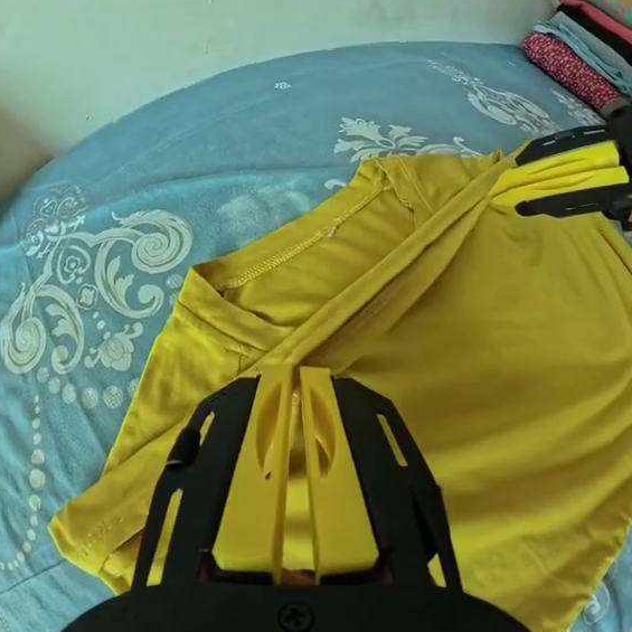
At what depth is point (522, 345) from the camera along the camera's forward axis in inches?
11.31

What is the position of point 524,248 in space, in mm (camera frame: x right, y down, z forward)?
(259, -94, 348)

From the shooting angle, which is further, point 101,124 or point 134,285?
point 101,124

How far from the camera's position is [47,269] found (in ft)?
1.10

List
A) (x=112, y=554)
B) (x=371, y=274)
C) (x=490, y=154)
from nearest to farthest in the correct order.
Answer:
(x=112, y=554) → (x=371, y=274) → (x=490, y=154)

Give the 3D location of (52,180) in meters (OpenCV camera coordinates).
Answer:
(-0.460, -0.272, 0.422)

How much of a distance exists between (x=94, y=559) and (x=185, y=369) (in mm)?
196

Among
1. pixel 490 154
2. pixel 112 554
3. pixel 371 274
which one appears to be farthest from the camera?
pixel 490 154

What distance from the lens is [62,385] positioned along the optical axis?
26.6cm

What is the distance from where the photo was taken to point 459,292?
0.32 meters

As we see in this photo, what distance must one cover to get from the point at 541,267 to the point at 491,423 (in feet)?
0.72

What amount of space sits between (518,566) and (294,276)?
343 millimetres

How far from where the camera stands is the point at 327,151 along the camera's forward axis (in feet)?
1.41

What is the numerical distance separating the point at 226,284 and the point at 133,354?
0.12m

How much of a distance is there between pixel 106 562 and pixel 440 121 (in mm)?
769

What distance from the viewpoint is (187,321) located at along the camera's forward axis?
11.06 inches

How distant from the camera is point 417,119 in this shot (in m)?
0.50

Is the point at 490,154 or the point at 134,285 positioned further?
the point at 490,154

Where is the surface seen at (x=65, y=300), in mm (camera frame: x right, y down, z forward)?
(-305, -34, 313)

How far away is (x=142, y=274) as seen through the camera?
1.082ft

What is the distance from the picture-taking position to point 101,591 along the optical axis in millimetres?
172

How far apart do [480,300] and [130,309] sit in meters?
0.38

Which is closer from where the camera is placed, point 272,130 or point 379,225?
point 379,225
